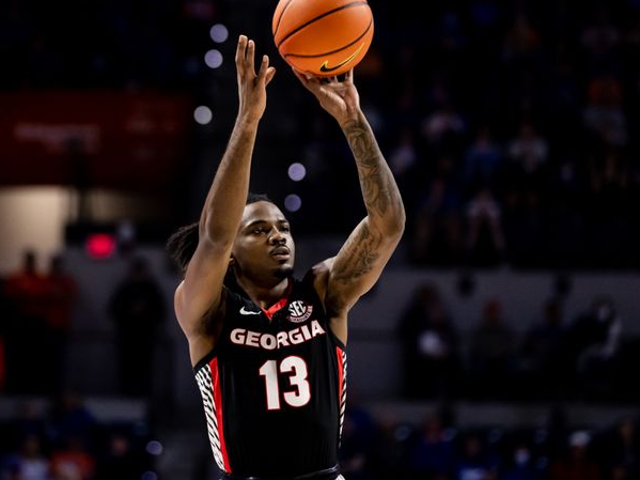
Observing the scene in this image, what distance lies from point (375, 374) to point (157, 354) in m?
2.55

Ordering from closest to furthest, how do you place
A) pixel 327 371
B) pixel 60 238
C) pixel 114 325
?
pixel 327 371, pixel 114 325, pixel 60 238

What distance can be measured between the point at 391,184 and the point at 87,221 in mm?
11679

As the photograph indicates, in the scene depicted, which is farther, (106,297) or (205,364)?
(106,297)

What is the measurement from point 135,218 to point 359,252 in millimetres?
13500

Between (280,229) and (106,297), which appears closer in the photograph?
(280,229)

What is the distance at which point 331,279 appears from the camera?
619cm

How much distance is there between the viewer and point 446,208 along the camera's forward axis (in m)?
16.5

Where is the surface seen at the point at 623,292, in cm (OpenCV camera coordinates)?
(363, 63, 1671)

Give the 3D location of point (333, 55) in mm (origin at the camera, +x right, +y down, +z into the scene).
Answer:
(60, -795, 6013)

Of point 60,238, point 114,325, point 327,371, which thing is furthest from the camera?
point 60,238

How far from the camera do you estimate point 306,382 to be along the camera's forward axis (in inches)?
232

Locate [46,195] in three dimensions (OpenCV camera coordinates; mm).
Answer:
(-3827, -628, 19559)

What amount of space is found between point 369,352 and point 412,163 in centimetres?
235

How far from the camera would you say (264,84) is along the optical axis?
5.59m

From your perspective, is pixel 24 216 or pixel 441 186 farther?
pixel 24 216

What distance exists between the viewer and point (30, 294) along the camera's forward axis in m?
16.1

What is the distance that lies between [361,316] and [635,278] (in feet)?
10.8

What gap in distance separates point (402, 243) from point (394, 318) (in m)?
0.99

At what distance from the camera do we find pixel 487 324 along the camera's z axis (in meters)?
16.0

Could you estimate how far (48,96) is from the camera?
1835 cm

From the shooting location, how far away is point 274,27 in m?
6.29

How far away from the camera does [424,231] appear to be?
16.5 m
